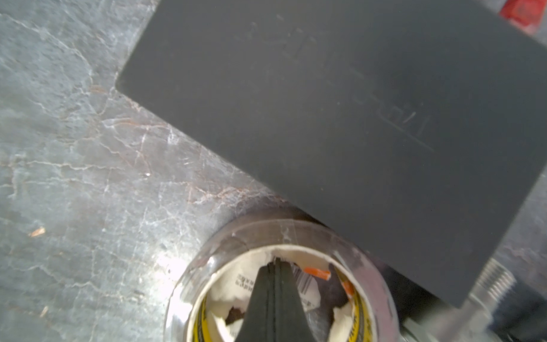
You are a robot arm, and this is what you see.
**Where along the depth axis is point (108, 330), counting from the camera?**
About 10.7 centimetres

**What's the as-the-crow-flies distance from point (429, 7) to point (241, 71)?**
About 7.9 centimetres

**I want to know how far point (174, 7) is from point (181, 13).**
About 0.4 centimetres

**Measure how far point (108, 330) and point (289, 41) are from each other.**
About 16.0 centimetres

